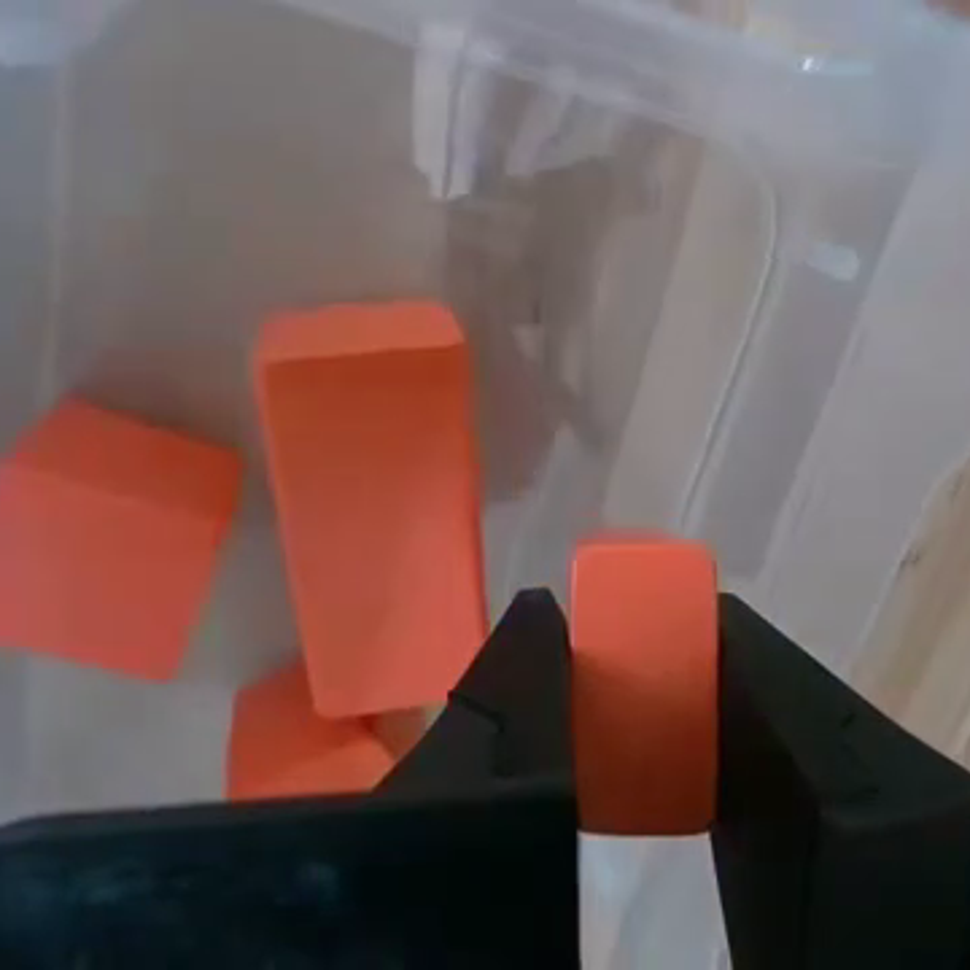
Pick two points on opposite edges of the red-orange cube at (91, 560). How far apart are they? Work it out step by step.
Physical size ≈ 3.8 cm
Opposite edges: (60, 655), (140, 417)
Apparent size = sqrt((140 - 60)^2 + (655 - 417)^2) = 251 px
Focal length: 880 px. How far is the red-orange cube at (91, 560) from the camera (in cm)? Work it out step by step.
Depth = focal length * physical size / apparent size = 880 * 3.8 / 251 = 13.3 cm
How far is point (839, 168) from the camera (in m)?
0.165
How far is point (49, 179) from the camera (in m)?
0.131
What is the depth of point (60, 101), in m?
0.127
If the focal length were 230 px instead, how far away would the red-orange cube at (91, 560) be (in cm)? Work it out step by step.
Depth = focal length * physical size / apparent size = 230 * 3.8 / 251 = 3.5 cm
